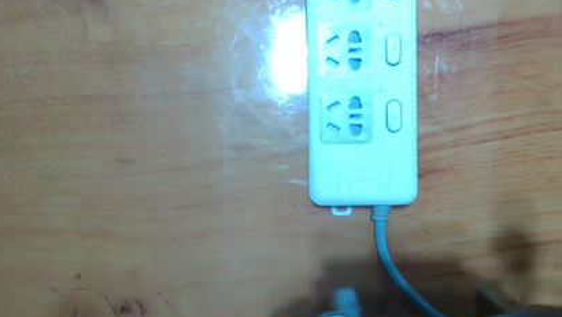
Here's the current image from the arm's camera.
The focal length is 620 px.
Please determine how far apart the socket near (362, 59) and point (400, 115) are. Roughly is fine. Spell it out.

four centimetres

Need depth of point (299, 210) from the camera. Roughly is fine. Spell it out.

forty-three centimetres

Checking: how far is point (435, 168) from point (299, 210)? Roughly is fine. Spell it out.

ten centimetres

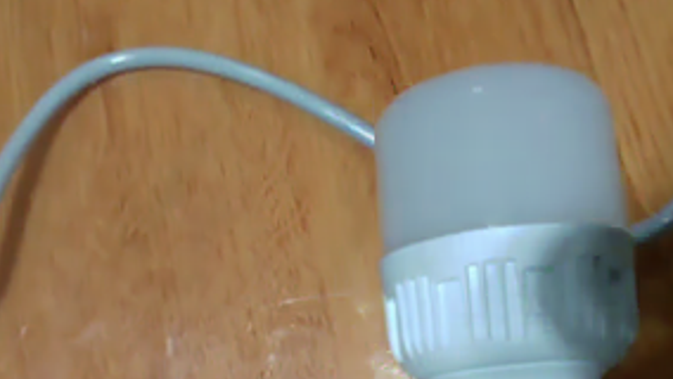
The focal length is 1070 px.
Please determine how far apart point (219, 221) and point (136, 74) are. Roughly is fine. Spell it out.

six centimetres

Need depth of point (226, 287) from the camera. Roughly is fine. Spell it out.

thirty-four centimetres

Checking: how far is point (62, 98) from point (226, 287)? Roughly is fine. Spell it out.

eight centimetres

